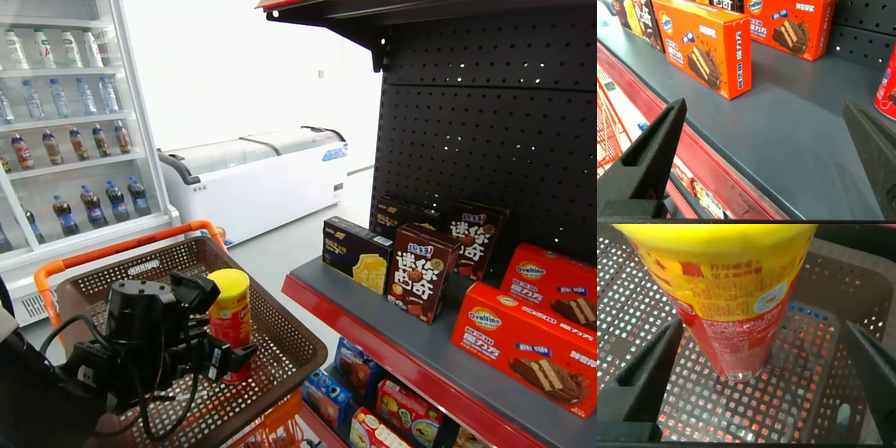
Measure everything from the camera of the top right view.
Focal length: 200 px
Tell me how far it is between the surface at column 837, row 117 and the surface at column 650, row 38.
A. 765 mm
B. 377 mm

B

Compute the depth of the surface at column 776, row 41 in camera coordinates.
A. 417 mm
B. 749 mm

A

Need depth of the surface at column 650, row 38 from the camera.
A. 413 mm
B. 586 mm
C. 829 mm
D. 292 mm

A

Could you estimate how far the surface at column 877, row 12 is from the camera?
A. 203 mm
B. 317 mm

B

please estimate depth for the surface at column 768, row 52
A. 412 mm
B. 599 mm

A

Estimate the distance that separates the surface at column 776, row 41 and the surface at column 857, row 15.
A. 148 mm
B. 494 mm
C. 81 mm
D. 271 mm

A

